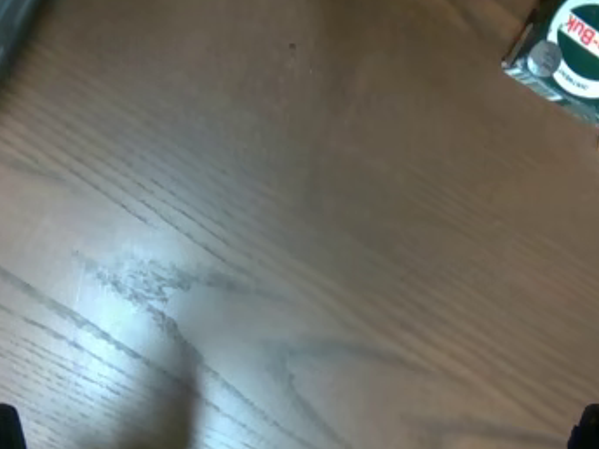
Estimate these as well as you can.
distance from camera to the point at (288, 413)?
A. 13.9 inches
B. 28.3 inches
A
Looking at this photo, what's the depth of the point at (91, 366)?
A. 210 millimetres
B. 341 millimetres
B
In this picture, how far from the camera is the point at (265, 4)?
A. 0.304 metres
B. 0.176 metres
A
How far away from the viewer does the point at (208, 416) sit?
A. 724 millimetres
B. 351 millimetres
B
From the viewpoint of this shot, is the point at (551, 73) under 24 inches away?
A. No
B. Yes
B
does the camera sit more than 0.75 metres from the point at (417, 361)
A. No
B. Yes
A
